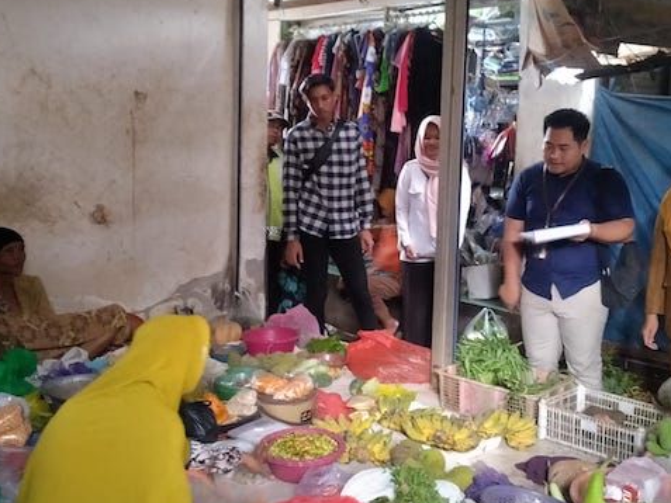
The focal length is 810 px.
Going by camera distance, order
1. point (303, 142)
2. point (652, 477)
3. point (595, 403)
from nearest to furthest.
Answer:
point (652, 477), point (595, 403), point (303, 142)

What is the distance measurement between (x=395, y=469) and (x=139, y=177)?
3.13 metres

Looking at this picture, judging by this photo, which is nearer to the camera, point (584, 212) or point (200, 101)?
point (584, 212)

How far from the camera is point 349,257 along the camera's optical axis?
18.6 feet

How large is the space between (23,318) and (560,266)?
3082 millimetres

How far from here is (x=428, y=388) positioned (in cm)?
477

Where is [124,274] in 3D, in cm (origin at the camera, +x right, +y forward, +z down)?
(-145, 569, 16)

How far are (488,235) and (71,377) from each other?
2870 mm

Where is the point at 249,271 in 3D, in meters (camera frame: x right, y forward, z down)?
(-0.65, 6.24, 0.16)

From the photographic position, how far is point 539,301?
429cm

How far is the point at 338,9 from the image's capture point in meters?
7.27

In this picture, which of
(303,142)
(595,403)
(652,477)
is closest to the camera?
(652,477)

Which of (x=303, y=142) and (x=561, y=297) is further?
(x=303, y=142)

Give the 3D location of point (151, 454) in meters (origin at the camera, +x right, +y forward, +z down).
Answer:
(-0.53, 2.37, 0.58)

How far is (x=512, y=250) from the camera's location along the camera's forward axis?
4470 millimetres

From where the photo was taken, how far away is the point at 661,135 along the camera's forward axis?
15.3 ft

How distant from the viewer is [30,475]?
241 centimetres

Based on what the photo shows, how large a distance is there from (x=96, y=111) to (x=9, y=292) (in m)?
1.29

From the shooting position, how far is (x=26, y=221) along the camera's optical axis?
5.17m

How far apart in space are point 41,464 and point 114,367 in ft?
1.23

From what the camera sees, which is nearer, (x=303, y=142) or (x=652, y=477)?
(x=652, y=477)

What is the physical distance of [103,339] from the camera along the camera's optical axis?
5.11 m

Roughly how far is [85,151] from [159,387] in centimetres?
319
